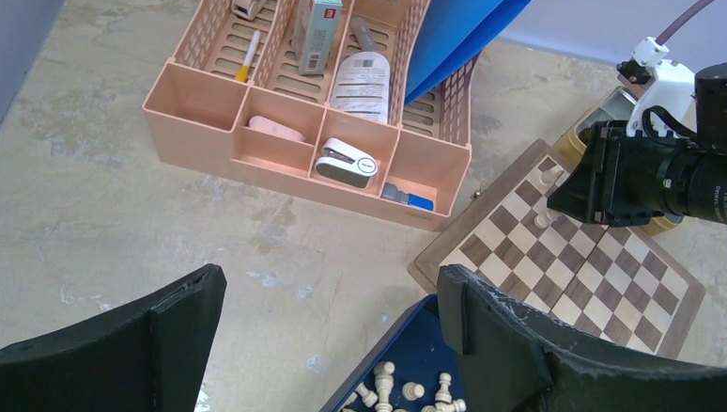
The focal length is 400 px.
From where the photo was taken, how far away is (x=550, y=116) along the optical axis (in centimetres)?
63.6

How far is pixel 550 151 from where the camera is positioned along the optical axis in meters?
0.562

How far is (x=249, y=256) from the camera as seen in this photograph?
41.4 cm

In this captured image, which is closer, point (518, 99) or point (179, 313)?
point (179, 313)

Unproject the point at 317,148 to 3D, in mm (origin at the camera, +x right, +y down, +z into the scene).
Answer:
(-49, -60, 420)

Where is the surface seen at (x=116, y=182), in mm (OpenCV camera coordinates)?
(-257, -24, 411)

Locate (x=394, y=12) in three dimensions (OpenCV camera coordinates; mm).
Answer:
(46, -282, 589)

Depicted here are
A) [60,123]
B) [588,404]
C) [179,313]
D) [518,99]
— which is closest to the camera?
[588,404]

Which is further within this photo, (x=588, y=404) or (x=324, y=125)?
(x=324, y=125)

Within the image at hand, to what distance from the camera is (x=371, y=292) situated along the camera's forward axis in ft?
1.413

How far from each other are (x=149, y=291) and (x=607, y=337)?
48.4 cm

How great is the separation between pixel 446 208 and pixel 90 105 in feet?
1.360

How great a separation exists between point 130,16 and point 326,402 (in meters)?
0.520

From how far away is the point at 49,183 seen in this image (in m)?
0.393

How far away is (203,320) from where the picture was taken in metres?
0.124

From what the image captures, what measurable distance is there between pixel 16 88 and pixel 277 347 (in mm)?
410

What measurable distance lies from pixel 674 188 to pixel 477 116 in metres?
0.304

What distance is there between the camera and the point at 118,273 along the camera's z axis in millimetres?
374

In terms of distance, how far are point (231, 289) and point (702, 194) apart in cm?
40.7

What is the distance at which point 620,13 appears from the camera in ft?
2.254

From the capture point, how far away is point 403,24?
0.566m

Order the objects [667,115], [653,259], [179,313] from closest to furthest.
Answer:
1. [179,313]
2. [667,115]
3. [653,259]

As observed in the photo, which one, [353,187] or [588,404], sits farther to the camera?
[353,187]
